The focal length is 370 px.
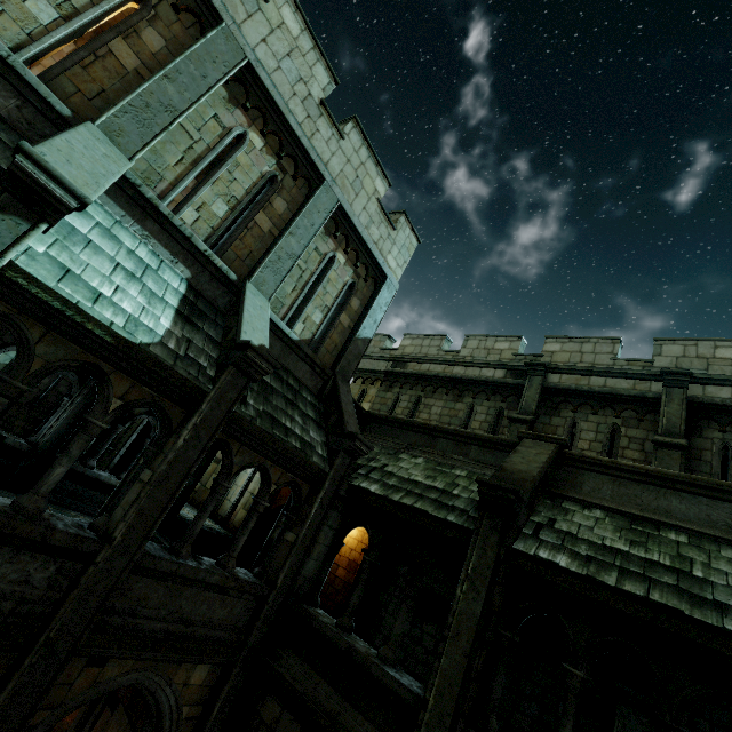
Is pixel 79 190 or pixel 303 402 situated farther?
pixel 303 402

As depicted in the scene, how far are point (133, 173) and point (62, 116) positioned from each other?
40.4 inches

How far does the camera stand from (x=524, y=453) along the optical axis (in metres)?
7.14

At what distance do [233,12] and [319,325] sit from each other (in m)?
6.22

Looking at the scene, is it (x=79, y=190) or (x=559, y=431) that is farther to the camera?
(x=559, y=431)

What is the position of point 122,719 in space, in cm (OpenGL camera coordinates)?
(-473, -689, -713)

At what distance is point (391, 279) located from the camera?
10922 mm

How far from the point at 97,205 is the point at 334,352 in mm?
5679

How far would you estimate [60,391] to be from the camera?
1780 cm

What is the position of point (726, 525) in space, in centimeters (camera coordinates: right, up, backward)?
(556, -246, -564)

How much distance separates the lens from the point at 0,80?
477 cm

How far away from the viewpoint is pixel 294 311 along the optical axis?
8.88 meters

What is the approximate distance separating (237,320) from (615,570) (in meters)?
7.03

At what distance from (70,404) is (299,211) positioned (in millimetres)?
7299

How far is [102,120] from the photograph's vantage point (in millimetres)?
5434

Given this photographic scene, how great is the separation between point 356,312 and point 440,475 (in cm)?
490

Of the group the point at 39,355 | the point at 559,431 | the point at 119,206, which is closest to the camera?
the point at 39,355

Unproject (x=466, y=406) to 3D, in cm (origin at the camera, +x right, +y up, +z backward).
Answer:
(357, -145, -1305)

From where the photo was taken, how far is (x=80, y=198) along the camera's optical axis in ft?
13.1

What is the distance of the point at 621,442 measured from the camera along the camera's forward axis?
9891mm

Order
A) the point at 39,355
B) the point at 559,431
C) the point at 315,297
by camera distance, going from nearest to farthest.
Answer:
the point at 39,355 < the point at 315,297 < the point at 559,431

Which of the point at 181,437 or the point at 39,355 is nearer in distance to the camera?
the point at 39,355

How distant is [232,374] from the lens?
586cm
